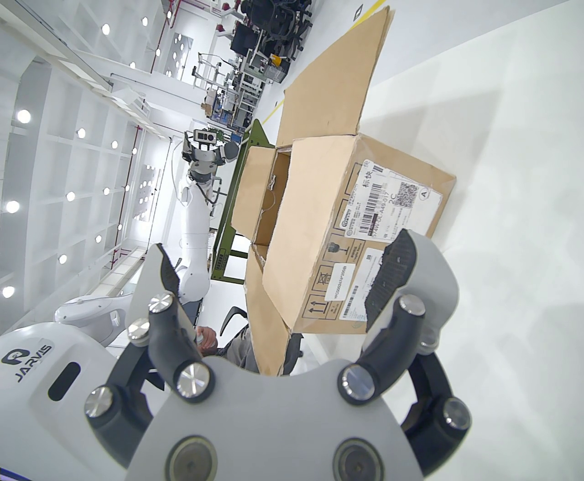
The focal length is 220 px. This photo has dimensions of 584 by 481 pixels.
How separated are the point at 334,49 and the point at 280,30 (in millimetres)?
4527

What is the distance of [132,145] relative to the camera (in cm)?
623.7

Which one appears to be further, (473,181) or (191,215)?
(191,215)

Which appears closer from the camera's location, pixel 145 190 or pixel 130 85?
pixel 130 85

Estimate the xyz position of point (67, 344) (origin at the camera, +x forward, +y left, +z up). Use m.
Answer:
(0.342, 0.363, -0.193)

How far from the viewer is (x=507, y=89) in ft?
0.70

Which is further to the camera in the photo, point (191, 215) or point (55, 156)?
point (55, 156)

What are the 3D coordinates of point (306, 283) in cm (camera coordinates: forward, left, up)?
(24.9, -2.7, -6.0)

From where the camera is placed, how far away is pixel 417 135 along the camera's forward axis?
1.072ft

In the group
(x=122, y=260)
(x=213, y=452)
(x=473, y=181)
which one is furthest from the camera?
(x=122, y=260)

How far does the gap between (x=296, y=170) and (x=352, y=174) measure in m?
0.10

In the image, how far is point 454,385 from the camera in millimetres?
217

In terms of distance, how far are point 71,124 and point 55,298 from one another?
12.353 ft

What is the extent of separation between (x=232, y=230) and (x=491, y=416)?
0.91 m

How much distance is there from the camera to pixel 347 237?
24.2 centimetres

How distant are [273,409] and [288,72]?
492.5cm

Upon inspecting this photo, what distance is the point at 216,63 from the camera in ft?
18.06

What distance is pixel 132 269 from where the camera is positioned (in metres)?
6.11

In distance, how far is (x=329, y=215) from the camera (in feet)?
0.75

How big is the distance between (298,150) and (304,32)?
476.0 centimetres

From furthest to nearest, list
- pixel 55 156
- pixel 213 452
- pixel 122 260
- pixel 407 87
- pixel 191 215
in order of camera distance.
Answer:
pixel 122 260 → pixel 55 156 → pixel 191 215 → pixel 407 87 → pixel 213 452

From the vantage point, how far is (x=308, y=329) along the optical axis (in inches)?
10.54

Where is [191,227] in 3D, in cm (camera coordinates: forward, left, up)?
(63.3, 26.5, 1.0)
